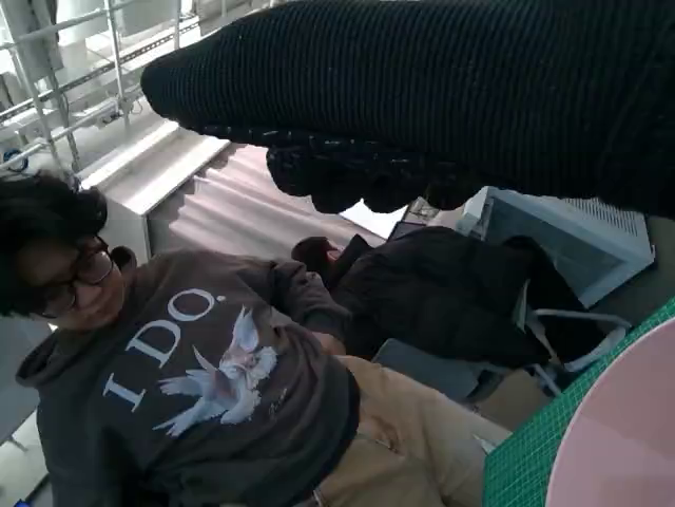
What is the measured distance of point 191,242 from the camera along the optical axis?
3.238 metres

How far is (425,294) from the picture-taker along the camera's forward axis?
123.5cm

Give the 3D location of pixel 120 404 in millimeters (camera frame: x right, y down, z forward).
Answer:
(-284, 200, 556)

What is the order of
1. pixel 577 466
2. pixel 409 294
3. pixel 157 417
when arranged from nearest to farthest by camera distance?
pixel 577 466, pixel 157 417, pixel 409 294

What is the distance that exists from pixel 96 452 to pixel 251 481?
0.200 metres

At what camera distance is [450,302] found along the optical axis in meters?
1.209

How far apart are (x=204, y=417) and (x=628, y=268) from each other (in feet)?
5.432

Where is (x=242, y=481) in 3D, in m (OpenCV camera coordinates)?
(-0.125, 0.303, 0.560)

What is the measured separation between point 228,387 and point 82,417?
0.188 m

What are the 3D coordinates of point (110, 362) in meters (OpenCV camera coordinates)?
(-0.312, 0.153, 0.582)

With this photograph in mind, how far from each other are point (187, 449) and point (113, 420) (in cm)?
10.2

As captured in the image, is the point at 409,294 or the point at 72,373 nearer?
the point at 72,373

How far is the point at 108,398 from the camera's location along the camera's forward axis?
0.558 meters

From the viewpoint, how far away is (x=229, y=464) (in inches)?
22.37

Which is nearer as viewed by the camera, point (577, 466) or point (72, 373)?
point (577, 466)

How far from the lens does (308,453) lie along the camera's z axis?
0.601 meters

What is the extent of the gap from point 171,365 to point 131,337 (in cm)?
7.5

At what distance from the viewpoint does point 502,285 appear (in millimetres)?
1237

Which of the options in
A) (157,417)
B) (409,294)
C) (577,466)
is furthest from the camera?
(409,294)

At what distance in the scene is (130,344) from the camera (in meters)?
0.596

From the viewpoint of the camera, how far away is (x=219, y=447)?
568 millimetres

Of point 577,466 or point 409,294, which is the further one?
point 409,294

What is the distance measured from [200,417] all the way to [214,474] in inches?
2.97
